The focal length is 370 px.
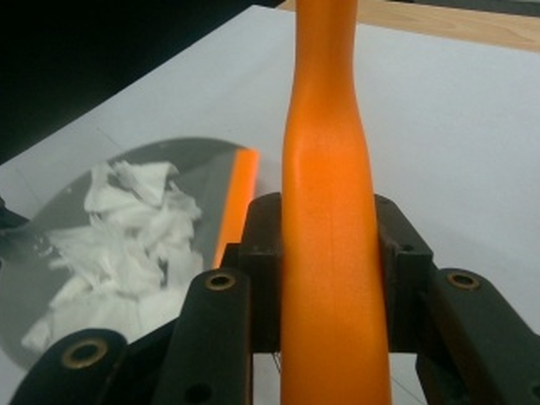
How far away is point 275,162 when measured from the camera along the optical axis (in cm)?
30.7

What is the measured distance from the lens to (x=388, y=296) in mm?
79

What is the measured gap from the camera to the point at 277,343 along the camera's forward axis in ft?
0.264

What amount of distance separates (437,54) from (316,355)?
0.356 meters

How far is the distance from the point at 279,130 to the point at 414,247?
10.54 inches

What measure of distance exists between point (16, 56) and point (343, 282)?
492 millimetres

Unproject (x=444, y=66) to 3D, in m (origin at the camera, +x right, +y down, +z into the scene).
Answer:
(0.161, -0.125, 0.329)

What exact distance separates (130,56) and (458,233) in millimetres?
460

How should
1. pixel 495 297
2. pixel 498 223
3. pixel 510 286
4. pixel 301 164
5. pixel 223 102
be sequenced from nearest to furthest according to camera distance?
pixel 495 297 < pixel 301 164 < pixel 510 286 < pixel 498 223 < pixel 223 102

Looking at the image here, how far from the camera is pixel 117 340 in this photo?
2.41 inches

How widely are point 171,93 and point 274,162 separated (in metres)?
0.196

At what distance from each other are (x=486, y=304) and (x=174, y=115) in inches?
15.04

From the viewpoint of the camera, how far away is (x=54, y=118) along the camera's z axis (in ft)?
1.557

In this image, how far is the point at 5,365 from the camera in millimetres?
251

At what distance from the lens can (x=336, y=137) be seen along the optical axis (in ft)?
0.313

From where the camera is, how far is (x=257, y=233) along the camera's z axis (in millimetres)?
86

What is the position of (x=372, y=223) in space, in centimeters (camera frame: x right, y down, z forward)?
(2.4, 0.5, 8.7)

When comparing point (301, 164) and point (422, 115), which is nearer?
point (301, 164)

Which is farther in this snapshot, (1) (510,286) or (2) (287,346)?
(1) (510,286)

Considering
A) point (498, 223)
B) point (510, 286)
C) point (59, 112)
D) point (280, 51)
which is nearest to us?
point (510, 286)

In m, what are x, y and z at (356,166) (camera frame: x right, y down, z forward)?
(0.022, -0.009, 0.092)

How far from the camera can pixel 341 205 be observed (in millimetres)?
87

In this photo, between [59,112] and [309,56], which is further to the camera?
[59,112]
